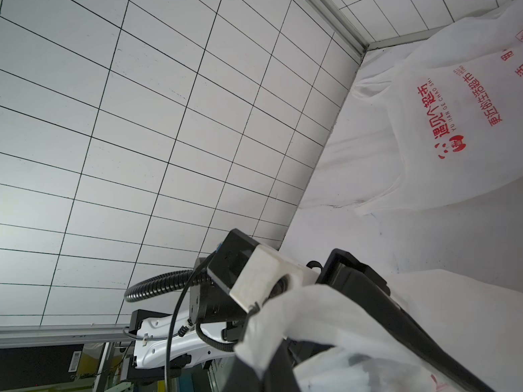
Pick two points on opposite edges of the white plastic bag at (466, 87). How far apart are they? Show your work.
Physical size ≈ 33.0 cm
Endpoints: (444, 29), (504, 184)
Size in pixels = √((504 − 444)² + (184 − 29)²) = 166 px
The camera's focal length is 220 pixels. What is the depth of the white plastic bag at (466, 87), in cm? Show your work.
Distance = focal length × physical size ÷ size in pixels = 220 × 33.0 ÷ 166 = 43.7 cm
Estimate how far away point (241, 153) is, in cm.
67.1
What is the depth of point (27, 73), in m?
0.428
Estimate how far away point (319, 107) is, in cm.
74.2
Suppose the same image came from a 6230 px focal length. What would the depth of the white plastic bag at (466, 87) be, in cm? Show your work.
Distance = focal length × physical size ÷ size in pixels = 6230 × 33.0 ÷ 166 = 1238.5 cm
